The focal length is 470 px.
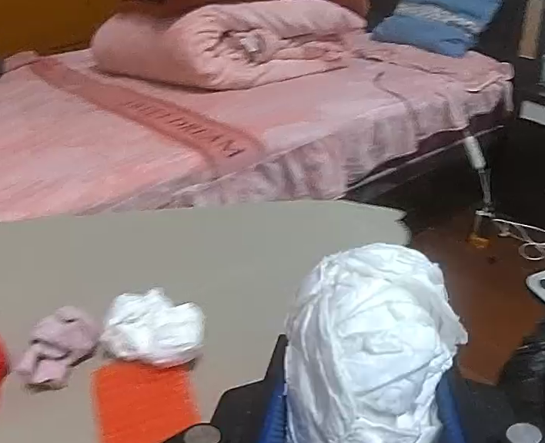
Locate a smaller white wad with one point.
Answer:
[154, 327]

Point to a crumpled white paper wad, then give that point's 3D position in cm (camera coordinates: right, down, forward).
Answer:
(369, 379), at (1.8, 3.1, 8.7)

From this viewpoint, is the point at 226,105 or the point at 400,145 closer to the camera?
the point at 226,105

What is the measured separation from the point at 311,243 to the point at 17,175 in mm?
593

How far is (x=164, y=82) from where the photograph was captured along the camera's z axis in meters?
1.247

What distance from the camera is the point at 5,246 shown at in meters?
0.447

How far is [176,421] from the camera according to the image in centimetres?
26.9

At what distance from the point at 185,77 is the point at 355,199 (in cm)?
53.1

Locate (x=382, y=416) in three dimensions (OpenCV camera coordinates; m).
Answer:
(0.021, 0.039, 0.087)

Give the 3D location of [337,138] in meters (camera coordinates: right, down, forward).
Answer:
(0.144, -0.188, 1.049)

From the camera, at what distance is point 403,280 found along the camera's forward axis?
0.326 ft

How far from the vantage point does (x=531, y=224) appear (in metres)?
1.475

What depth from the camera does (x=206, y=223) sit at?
19.16 inches

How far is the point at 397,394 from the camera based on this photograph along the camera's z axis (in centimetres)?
8.7

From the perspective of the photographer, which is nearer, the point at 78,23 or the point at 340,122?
the point at 340,122

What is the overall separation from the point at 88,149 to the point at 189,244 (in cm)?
51.4

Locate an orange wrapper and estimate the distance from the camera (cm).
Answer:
(142, 410), 27.5 cm

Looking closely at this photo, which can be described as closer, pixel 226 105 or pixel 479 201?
pixel 226 105

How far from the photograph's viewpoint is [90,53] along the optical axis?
1848 millimetres

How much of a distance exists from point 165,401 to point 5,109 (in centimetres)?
117.7

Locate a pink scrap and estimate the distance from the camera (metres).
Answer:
(58, 344), 0.304 metres
